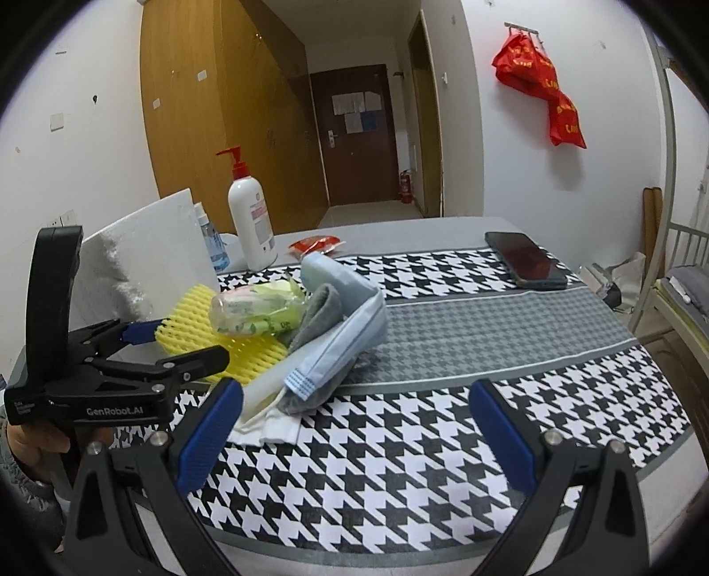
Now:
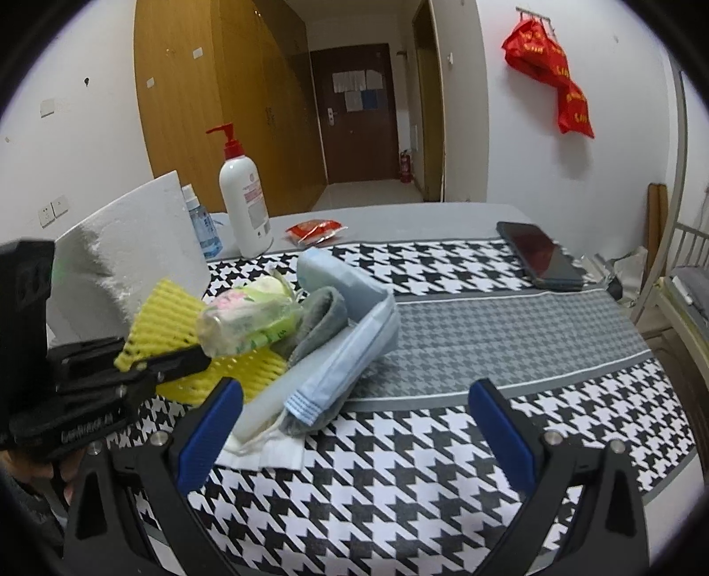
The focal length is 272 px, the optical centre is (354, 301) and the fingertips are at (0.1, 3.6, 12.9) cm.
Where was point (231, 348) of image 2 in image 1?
[231, 325]
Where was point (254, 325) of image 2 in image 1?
[255, 311]
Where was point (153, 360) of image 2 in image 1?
[179, 359]
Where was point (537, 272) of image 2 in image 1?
[521, 274]
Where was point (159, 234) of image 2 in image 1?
[174, 245]
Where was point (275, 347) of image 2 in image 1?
[279, 338]
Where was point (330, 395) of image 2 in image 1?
[324, 374]
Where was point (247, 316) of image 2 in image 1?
[248, 301]
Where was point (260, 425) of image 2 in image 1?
[261, 402]
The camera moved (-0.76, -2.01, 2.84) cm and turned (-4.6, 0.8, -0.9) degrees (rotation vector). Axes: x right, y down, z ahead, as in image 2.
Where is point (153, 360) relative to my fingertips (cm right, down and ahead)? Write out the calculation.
Match in image 1: (179, 359)
Lens distortion: too large to triangulate
Estimated depth: about 12.5 cm
Right of the camera: about -11.9 cm
Down from the camera: about 3.5 cm
From the fingertips = (right, down, depth) - fingertips = (-11.9, 3.5, 12.5) - (0.1, 3.6, 12.9) = (-12.0, -0.1, -0.4) cm
Between the fingers? no
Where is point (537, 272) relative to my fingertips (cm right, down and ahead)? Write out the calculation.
Match in image 1: (521, 274)
Lens distortion: too large to triangulate
Estimated depth: about 25.4 cm
Right of the camera: about 20.4 cm
Down from the camera: about -3.3 cm
From the fingertips = (right, down, depth) - fingertips = (20.4, -3.3, 25.4) - (0.1, 3.6, 12.9) = (20.3, -6.9, 12.5) cm
Between the fingers? no
